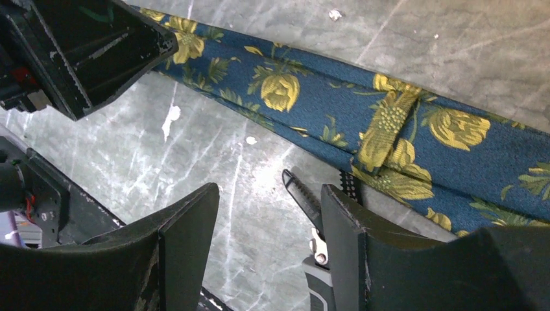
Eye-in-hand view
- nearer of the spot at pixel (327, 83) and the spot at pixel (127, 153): the spot at pixel (327, 83)
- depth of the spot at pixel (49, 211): 341 millimeters
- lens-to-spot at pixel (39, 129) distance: 358 millimeters
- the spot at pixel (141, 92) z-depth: 251 millimeters
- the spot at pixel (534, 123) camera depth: 123 millimeters
